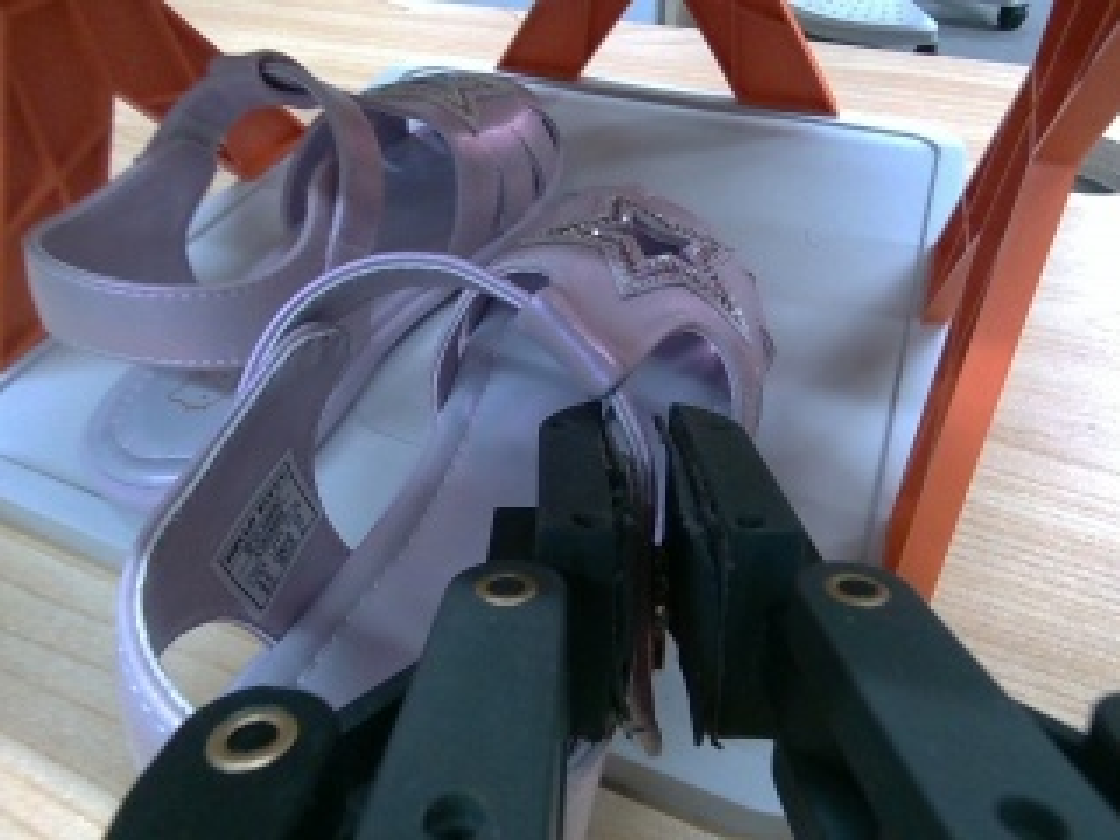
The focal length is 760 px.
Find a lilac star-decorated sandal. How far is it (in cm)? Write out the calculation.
Pixel: (610, 316)
Endpoints: (120, 604), (745, 273)
Apparent size = √((745 - 120)² + (604 - 273)²) = 707 px
True size ≈ 11.3 cm
Depth = focal length · true size / apparent size = 760 · 11.3 / 707 = 12.1 cm
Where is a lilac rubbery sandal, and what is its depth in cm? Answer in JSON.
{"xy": [418, 169], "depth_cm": 21.1}
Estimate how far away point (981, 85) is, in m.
0.33
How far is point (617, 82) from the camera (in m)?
0.32
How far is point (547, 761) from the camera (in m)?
0.05
